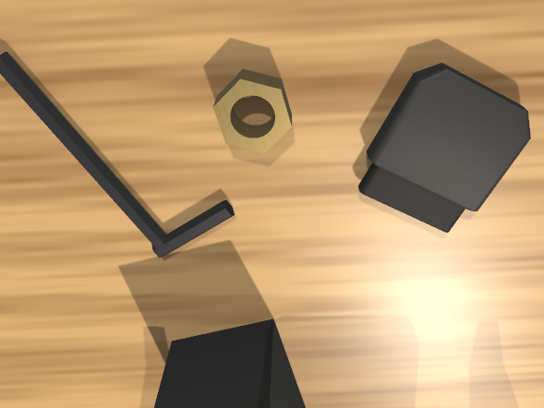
Q: What distance separates the hex key at (101, 169) from the camera?
(A) 18.5 centimeters
(B) 26.4 centimeters
A: A
Q: what is distance of pixel (458, 150) to the camera
(A) 10.5 centimeters
(B) 17.4 centimeters
A: B
Q: In this image, which is closer: pixel (218, 322) or the plug at (443, 147)?
(A) pixel (218, 322)
(B) the plug at (443, 147)
A: B
Q: what is distance of the nut at (245, 130) to the camera
(A) 11.0 centimeters
(B) 17.7 centimeters
A: B
Q: How far off is pixel (504, 6) from whoever took this picture?
(A) 7.9 centimeters
(B) 11.3 centimeters
(C) 16.4 centimeters
A: C
